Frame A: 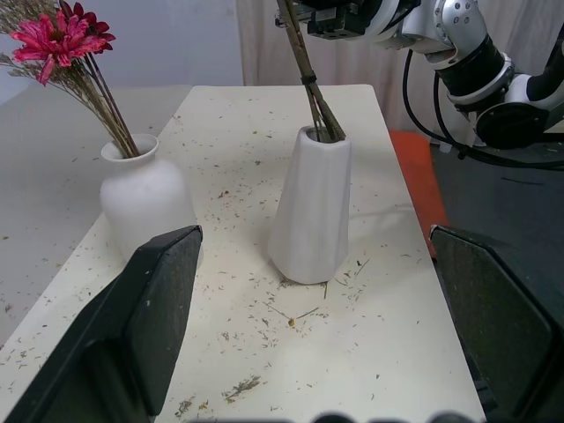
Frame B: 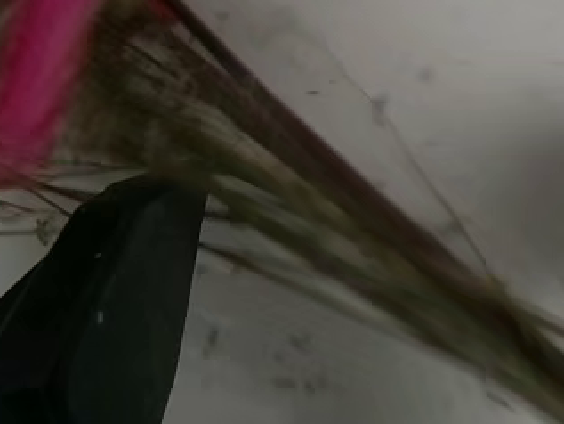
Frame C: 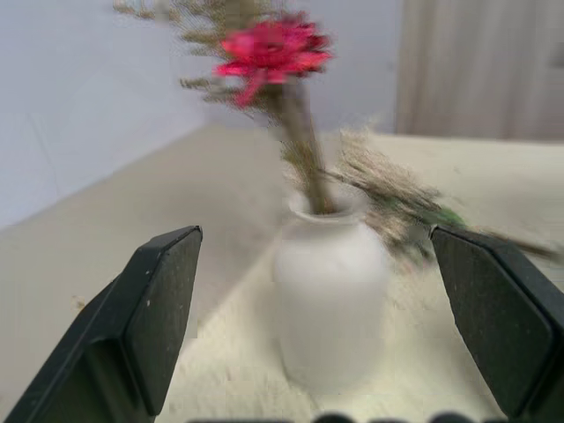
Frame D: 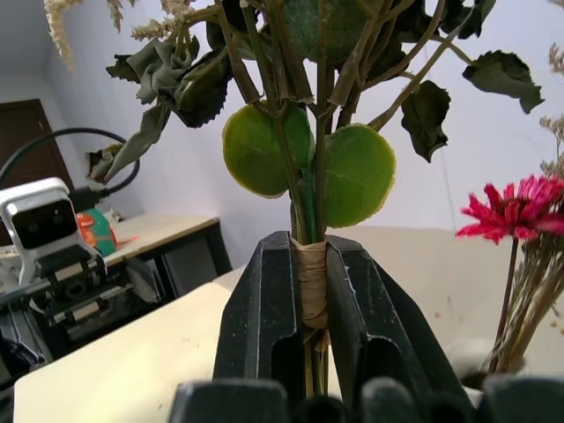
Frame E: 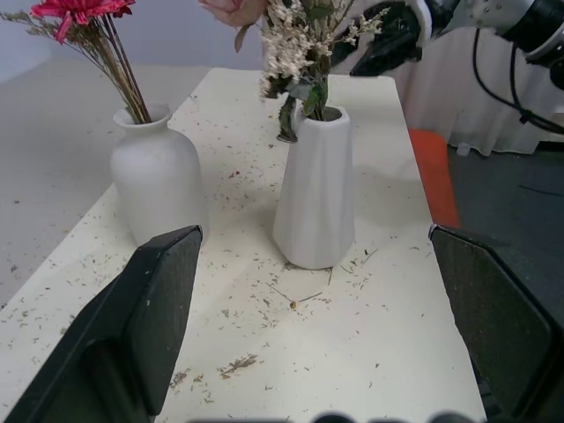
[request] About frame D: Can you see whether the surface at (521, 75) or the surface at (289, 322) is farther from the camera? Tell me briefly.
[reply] The surface at (521, 75) sits farther back.
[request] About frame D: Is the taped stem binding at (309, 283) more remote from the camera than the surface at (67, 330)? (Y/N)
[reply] N
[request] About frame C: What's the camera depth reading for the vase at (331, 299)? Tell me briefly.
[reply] 18.8cm or so.
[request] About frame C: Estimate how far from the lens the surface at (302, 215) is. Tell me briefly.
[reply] Approximately 19.2cm.
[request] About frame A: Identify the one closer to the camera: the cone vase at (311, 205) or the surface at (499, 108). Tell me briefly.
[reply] The cone vase at (311, 205), I think.
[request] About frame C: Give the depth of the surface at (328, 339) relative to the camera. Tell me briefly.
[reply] The depth is 19.9cm.
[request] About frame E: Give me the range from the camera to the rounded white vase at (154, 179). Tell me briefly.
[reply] Close to 27.2cm.
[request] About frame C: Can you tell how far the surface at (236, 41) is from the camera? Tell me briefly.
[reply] Approximately 17.5cm.
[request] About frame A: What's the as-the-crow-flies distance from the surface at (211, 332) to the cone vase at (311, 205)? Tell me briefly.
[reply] Somewhere around 13.6cm.
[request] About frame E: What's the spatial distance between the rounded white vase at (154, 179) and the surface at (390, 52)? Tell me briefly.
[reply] About 22.5cm.
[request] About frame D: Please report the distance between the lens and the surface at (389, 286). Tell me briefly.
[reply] Roughly 7.2cm.
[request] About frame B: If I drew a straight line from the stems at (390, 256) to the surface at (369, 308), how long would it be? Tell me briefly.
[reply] About 0.9cm.
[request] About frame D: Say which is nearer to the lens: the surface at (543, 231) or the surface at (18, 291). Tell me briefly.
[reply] the surface at (543, 231)
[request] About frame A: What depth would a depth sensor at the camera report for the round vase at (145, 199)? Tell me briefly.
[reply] Looks like 27.2cm.
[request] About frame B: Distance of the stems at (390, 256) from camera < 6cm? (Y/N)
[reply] N
